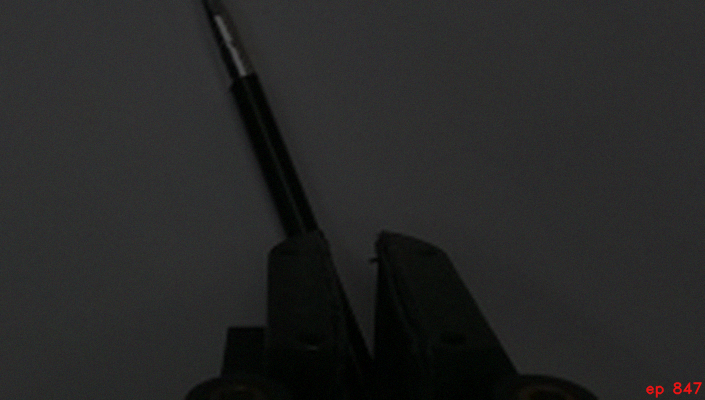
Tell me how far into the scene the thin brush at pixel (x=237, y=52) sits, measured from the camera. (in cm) 13.0 cm
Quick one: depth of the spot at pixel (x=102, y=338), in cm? 10.9 cm
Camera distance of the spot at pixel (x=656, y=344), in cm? 11.4 cm
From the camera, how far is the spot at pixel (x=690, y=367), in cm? 11.3 cm
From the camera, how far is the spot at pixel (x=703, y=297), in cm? 11.7 cm
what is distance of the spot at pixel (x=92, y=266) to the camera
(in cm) 11.4 cm
